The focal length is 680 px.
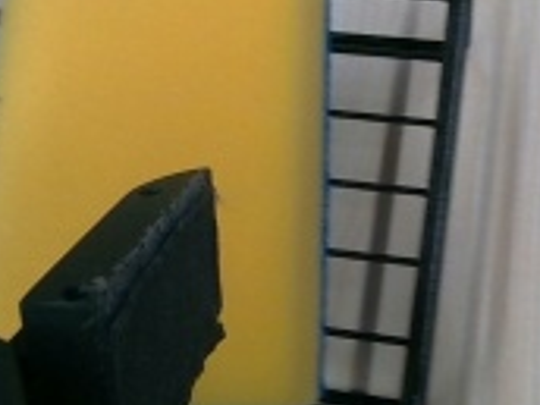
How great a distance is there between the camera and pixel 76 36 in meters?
0.158

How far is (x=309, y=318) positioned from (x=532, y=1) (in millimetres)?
126

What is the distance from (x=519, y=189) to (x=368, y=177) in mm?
44

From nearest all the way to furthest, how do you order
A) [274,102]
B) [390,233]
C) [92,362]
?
[92,362] → [274,102] → [390,233]

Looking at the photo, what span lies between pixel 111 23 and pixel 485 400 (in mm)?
132

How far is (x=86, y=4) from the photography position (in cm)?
15.9

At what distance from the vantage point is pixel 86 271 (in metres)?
0.074

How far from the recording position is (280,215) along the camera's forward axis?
0.460ft

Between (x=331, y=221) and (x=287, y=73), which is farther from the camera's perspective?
(x=331, y=221)

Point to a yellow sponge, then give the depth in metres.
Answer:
[152,124], 0.150 metres

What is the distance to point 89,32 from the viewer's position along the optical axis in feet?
0.517

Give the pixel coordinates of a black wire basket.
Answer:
[437,155]

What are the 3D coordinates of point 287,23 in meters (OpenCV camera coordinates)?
(0.004, -0.038, 0.146)

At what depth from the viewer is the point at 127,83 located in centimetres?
15.3

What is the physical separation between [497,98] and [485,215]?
0.036 metres

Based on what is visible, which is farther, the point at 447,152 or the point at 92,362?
the point at 447,152

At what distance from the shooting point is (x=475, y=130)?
194 millimetres

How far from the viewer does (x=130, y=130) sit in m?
0.151

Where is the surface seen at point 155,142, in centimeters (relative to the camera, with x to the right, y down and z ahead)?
(-2.3, -1.3, 14.9)
